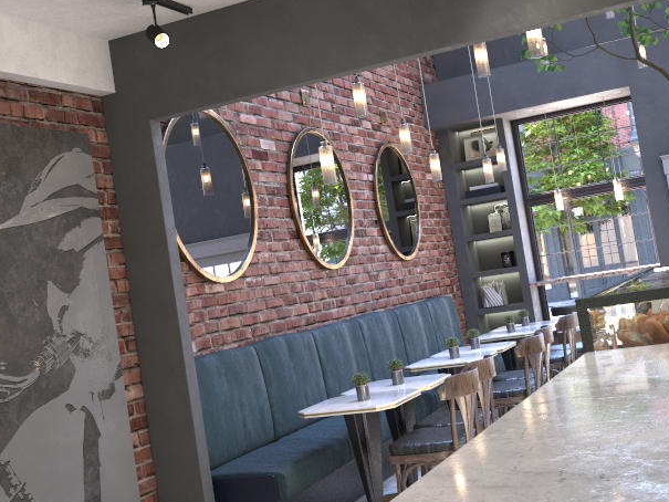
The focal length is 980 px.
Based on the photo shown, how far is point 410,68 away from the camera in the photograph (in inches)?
429

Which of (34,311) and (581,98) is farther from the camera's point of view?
(581,98)

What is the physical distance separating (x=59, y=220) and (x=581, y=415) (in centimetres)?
378

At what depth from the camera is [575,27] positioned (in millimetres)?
11049

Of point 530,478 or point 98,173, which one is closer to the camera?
point 530,478

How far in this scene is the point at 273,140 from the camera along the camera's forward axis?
750cm

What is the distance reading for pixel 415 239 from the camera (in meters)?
10.1

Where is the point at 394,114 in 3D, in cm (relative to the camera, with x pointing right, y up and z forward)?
(62, 142, 1012)

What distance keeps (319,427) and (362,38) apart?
289cm

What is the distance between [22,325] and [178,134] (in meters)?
1.96

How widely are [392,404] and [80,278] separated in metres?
1.81

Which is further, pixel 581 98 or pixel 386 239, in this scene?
pixel 581 98

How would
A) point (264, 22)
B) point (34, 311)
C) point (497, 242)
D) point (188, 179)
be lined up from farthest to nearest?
point (497, 242) > point (188, 179) > point (264, 22) > point (34, 311)

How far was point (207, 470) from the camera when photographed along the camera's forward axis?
5448mm

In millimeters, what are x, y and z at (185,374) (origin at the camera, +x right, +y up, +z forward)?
(-819, -676, 5409)

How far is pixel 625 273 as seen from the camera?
10938 mm

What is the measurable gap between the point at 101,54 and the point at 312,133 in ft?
9.43

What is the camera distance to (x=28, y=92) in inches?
198

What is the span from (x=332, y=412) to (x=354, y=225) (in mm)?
3412

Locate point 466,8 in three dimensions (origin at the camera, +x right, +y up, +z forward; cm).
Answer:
(64, 117, 470)

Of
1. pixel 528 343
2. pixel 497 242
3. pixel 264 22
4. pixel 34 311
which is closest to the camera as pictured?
pixel 34 311

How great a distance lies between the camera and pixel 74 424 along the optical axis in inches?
193

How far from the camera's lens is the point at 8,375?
4541mm
